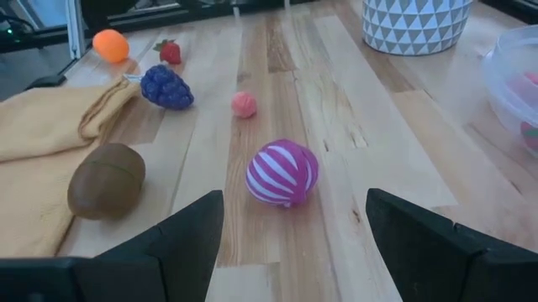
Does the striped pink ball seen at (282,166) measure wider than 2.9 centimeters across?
yep
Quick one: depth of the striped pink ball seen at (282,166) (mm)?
185
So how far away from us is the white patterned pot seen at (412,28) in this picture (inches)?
12.9
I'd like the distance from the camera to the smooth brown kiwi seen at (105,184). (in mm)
206
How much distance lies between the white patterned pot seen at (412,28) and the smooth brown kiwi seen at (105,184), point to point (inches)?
14.3
